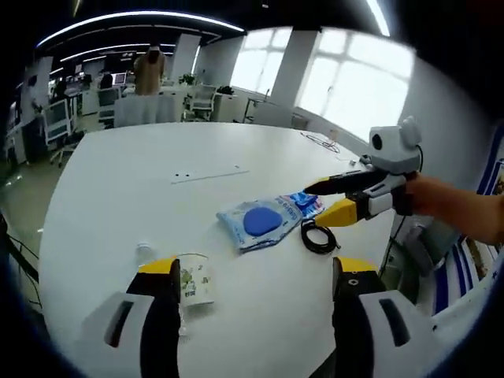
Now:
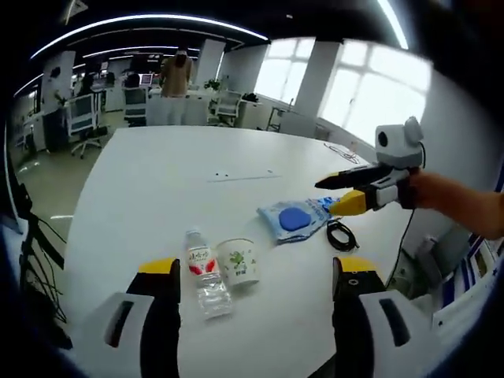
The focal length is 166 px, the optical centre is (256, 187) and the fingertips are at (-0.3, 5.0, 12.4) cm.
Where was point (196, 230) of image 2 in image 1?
[146, 243]
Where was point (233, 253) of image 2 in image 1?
[182, 270]
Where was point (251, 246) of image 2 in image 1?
[204, 260]
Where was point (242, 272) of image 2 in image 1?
[191, 293]
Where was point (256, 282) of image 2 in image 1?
[211, 303]
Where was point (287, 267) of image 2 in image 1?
[253, 279]
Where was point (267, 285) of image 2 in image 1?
[231, 300]
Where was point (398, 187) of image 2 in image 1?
[392, 194]
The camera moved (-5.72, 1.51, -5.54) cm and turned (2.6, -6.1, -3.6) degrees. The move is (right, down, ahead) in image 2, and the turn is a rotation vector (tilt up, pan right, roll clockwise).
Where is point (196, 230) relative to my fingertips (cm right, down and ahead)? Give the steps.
In image 1: (146, 243)
Lens distortion: too large to triangulate
Depth ≈ 30.5 cm
Right of the camera ≈ -11.9 cm
Down from the camera ≈ 8.4 cm
From the fingertips = (right, down, depth) − fingertips = (-11.9, 8.4, 30.5) − (-0.3, 5.0, 12.4) = (-11.6, 3.4, 18.1) cm
Between the fingers? no
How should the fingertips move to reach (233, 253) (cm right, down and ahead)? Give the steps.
In image 1: (182, 270)
Lens distortion: too large to triangulate
Depth ≈ 26.8 cm
Right of the camera ≈ -4.0 cm
Down from the camera ≈ 11.3 cm
From the fingertips = (right, down, depth) − fingertips = (-4.0, 11.3, 26.8) − (-0.3, 5.0, 12.4) = (-3.7, 6.3, 14.4) cm
Between the fingers? no
